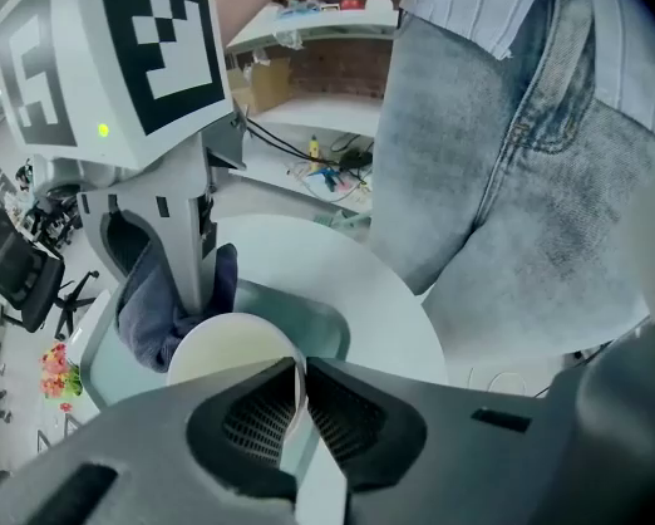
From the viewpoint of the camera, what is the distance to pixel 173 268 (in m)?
0.084

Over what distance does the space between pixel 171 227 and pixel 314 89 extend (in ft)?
5.030

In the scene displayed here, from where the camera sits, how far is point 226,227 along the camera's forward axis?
259 millimetres

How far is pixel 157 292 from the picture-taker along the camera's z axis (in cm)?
8.9

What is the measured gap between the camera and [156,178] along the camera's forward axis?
55 millimetres

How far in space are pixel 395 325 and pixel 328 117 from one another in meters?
0.891

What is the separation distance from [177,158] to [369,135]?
0.826 meters

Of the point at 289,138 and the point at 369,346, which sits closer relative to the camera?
the point at 369,346

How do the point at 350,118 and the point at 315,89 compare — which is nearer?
the point at 350,118

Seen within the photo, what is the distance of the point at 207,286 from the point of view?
0.107 meters

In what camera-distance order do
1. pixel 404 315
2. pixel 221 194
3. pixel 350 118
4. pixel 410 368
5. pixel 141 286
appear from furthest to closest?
pixel 221 194, pixel 350 118, pixel 404 315, pixel 410 368, pixel 141 286

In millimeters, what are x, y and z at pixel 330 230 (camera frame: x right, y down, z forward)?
(5, -43, 255)

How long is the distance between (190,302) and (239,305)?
9.8 cm

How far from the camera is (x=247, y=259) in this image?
9.02 inches

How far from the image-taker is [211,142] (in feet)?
0.195

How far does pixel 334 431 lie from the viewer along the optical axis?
83 millimetres

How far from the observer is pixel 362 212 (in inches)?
38.78

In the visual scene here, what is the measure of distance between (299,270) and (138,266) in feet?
0.526

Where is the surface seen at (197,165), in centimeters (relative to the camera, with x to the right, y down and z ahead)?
(-4.7, -3.7, 5.6)

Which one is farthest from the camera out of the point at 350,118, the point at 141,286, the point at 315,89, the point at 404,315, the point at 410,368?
the point at 315,89

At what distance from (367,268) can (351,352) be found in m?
0.096

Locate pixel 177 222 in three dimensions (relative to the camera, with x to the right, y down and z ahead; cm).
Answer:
(-6.8, -1.9, 7.0)
